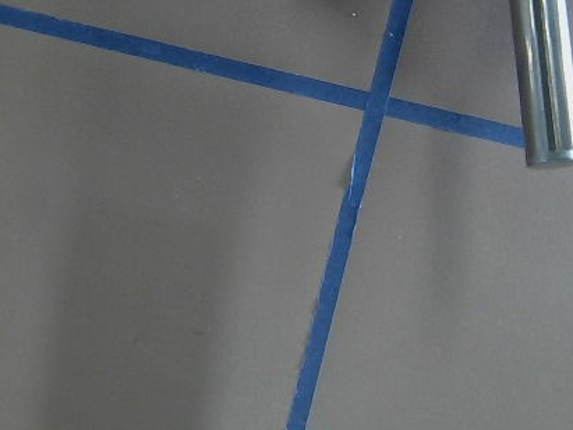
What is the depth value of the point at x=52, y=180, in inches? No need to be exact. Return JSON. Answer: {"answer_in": 13}
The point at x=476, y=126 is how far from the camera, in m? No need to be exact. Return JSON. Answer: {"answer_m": 0.33}
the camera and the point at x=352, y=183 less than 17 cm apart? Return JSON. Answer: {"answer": false}
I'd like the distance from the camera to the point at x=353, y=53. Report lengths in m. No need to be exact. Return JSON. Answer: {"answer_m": 0.33}
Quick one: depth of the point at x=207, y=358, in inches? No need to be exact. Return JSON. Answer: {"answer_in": 14}
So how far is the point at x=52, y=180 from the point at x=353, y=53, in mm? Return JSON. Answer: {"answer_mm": 171}
